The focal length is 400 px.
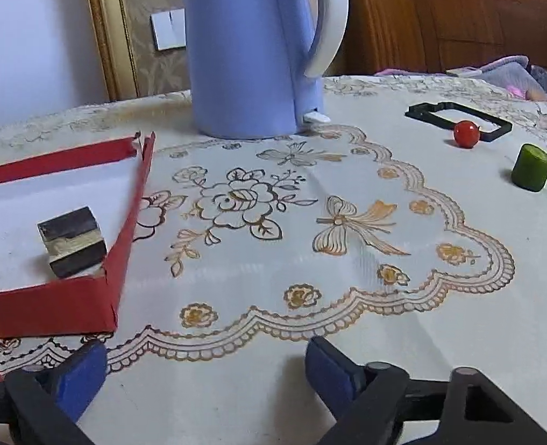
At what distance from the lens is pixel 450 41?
40.35 inches

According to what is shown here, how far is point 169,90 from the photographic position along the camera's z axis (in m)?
0.87

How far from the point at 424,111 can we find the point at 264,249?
336 mm

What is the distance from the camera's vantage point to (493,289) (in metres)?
0.19

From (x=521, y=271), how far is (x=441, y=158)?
161mm

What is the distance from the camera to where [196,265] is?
0.22m

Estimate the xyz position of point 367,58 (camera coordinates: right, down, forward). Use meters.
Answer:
(0.252, -0.418, 0.959)

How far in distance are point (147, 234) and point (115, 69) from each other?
68.6cm

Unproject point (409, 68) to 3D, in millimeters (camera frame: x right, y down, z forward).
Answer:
(376, -414, 990)

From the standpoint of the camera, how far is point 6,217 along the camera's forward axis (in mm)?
279

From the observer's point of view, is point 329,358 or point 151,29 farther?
point 151,29

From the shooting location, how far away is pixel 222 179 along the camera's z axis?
31.7 centimetres

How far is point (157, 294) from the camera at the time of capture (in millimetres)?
203

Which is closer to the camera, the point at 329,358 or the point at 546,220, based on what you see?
the point at 329,358

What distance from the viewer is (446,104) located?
1.570 ft

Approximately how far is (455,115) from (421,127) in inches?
3.27

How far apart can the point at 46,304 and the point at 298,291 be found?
123 mm

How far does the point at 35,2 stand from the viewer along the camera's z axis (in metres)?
0.72

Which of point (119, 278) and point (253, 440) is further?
point (119, 278)

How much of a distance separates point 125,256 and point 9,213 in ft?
0.54

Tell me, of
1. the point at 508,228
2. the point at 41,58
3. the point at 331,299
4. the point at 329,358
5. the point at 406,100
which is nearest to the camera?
the point at 329,358

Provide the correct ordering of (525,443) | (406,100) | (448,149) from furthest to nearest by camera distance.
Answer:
1. (406,100)
2. (448,149)
3. (525,443)

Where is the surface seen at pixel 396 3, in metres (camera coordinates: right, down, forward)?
(0.349, -0.581, 0.930)
